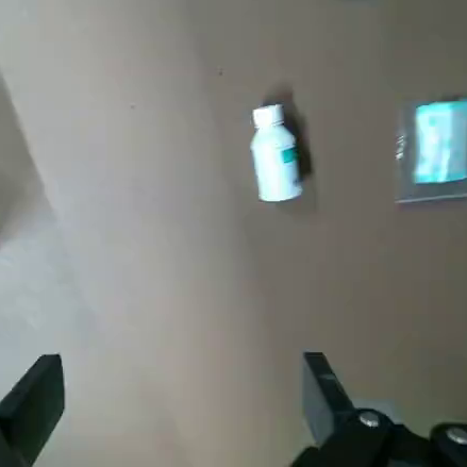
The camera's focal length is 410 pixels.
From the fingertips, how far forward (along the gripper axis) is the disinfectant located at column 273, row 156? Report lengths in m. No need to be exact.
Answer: I'd say 0.30 metres.
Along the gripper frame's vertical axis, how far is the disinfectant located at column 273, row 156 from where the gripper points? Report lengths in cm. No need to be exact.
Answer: You'd move 8 centimetres up.
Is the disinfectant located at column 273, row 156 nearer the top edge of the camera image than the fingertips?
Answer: Yes.
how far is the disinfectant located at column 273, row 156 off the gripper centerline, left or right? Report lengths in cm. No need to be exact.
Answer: Approximately 8 centimetres to the right.
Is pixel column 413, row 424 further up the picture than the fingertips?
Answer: No.
